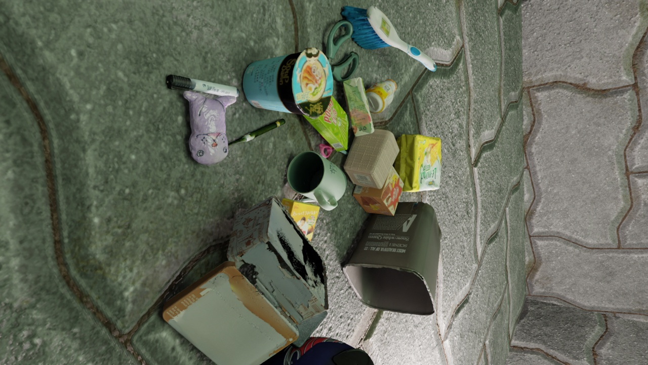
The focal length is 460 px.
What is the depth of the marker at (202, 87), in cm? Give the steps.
Edge pixels: (165, 80), (238, 91)
True size across the view ≈ 10.9 cm
Apparent size = √((238 − 165)² + (91 − 80)²) = 74 px
Distance = focal length × true size / apparent size = 460 × 10.9 / 74 = 67.8 cm
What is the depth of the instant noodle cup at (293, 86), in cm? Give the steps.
Edge pixels: (242, 82), (333, 82)
True size across the view ≈ 14.9 cm
Apparent size = 333 − 242 = 91 px
Distance = focal length × true size / apparent size = 460 × 14.9 / 91 = 75.3 cm
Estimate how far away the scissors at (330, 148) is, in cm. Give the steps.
Edge pixels: (319, 143), (346, 155)
True size across the view ≈ 6.2 cm
Apparent size = √((346 − 319)² + (155 − 143)²) = 30 px
Distance = focal length × true size / apparent size = 460 × 6.2 / 30 = 95.1 cm
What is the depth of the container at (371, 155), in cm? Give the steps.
Edge pixels: (381, 129), (360, 185)
True size across the view ≈ 13.8 cm
Apparent size = √((381 − 360)² + (185 − 129)²) = 60 px
Distance = focal length × true size / apparent size = 460 × 13.8 / 60 = 105.8 cm
